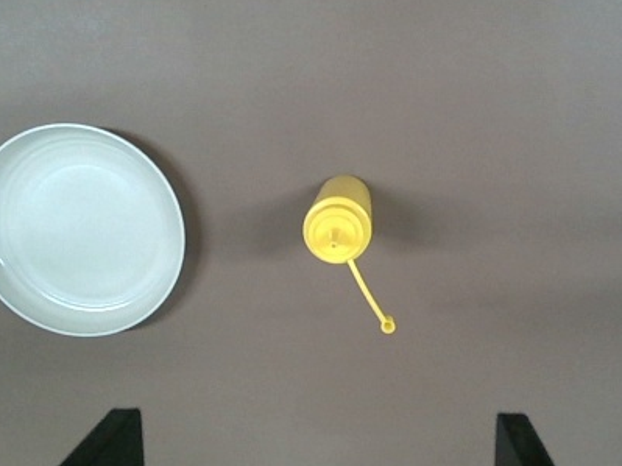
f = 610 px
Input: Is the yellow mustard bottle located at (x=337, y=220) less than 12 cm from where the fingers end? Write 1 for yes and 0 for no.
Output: 0
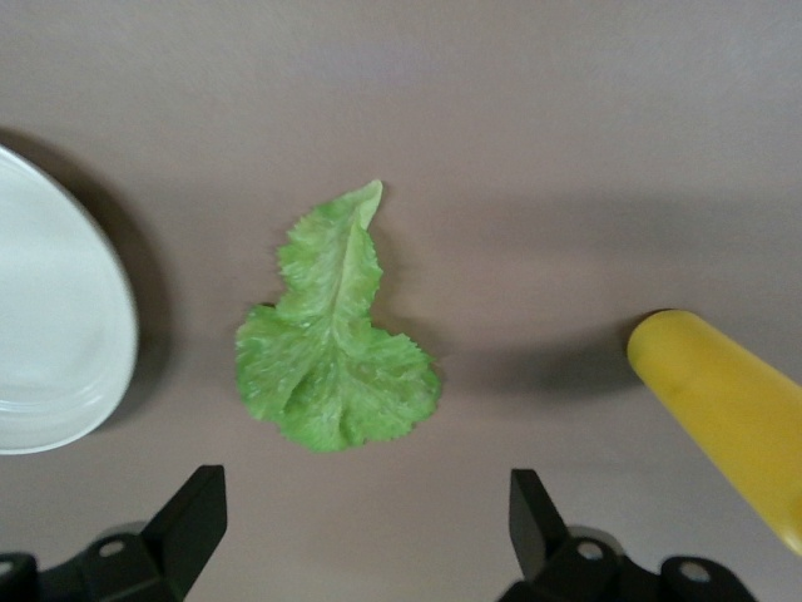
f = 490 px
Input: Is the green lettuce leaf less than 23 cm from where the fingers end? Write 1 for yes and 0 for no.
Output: 1
